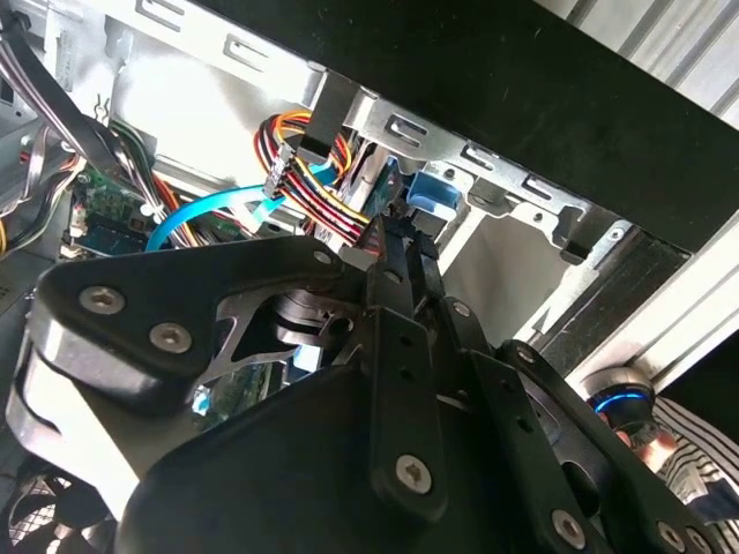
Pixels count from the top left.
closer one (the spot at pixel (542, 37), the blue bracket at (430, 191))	the spot at pixel (542, 37)
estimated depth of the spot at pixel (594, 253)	156 mm
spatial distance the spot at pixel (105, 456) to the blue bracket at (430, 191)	116 mm
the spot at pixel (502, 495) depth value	73 mm
